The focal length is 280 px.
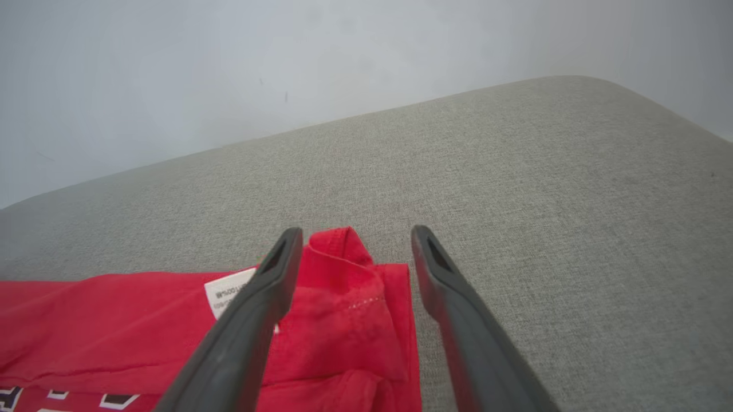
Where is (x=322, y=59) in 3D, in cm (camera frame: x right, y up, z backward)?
(-7.0, 23.8, -45.5)

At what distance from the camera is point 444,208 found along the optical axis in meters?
0.196

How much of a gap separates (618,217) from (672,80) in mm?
544

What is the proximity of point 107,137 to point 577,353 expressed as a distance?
756 millimetres

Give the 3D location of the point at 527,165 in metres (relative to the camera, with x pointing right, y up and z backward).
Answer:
(0.122, 0.030, -0.212)

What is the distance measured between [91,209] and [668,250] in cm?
49.1

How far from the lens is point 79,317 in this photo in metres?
0.173

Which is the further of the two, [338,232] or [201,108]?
[201,108]

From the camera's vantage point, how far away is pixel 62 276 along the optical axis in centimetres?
22.6

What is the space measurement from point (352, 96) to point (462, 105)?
241 millimetres

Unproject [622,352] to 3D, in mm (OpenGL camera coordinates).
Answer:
(111, -64, -116)

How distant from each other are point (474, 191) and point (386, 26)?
1.143 ft

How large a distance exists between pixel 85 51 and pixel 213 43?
220 mm

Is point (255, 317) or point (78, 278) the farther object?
point (78, 278)

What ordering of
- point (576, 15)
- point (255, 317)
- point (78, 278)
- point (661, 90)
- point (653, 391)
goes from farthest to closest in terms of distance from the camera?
point (661, 90)
point (576, 15)
point (78, 278)
point (653, 391)
point (255, 317)

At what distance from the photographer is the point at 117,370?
14.6 centimetres

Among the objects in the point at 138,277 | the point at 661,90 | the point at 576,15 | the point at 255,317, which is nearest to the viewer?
the point at 255,317

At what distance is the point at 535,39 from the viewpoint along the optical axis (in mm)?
433

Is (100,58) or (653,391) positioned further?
(100,58)

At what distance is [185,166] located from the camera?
1.087 feet

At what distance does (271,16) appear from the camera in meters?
0.414

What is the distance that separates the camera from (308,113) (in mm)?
516

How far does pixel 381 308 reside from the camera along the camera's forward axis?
0.435 ft
